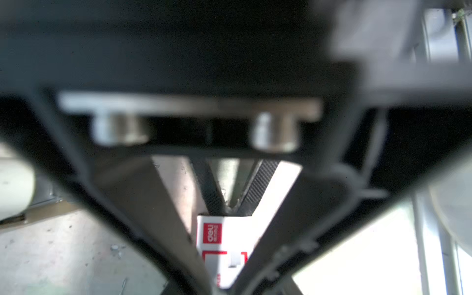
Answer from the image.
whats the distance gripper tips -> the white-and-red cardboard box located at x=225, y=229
1.7 centimetres
